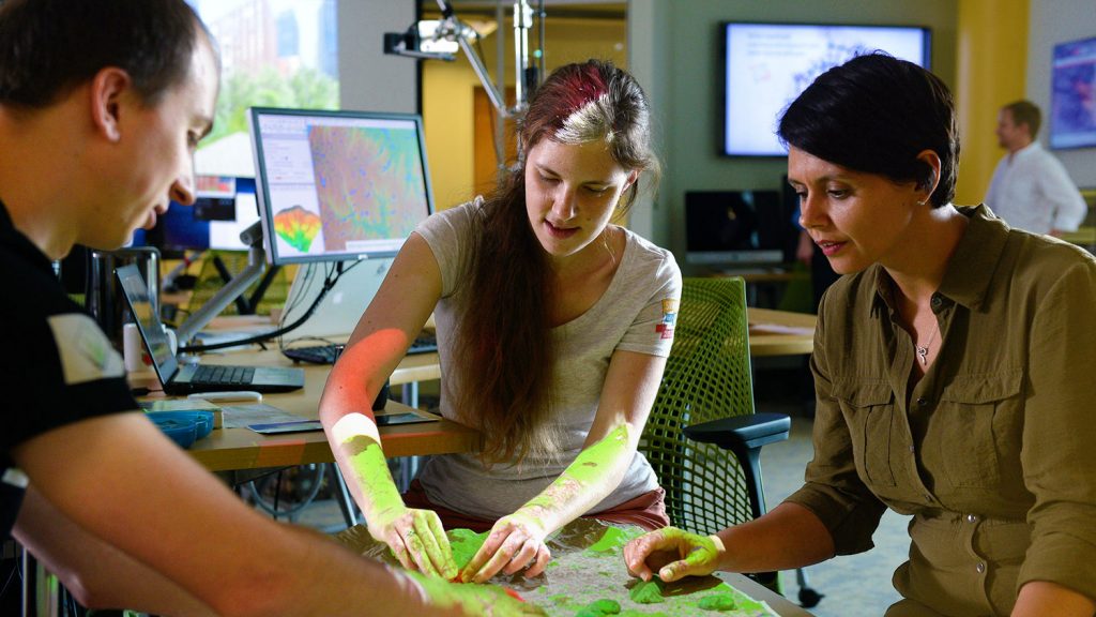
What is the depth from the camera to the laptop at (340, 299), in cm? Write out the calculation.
Edges: (282, 340), (392, 258)
Physical size across the view ≈ 36.0 cm
Apparent size = sqrt((392 - 282)^2 + (340 - 258)^2) = 137 px
Focal length ≈ 1050 px
Depth = focal length * physical size / apparent size = 1050 * 36.0 / 137 = 275.9 cm
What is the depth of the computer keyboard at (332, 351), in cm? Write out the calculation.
Edges: (284, 355), (436, 344)
Physical size across the view ≈ 36.0 cm
Apparent size = sqrt((436 - 284)^2 + (355 - 344)^2) = 152 px
Depth = focal length * physical size / apparent size = 1050 * 36.0 / 152 = 248.7 cm
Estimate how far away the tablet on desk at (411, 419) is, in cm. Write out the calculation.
Edges: (375, 421), (436, 415)
Physical size across the view ≈ 10.4 cm
Apparent size = sqrt((436 - 375)^2 + (421 - 415)^2) = 61 px
Depth = focal length * physical size / apparent size = 1050 * 10.4 / 61 = 179.0 cm
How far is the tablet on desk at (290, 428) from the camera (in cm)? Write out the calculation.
Edges: (250, 430), (321, 425)
Physical size across the view ≈ 11.5 cm
Apparent size = sqrt((321 - 250)^2 + (430 - 425)^2) = 71 px
Depth = focal length * physical size / apparent size = 1050 * 11.5 / 71 = 170.1 cm
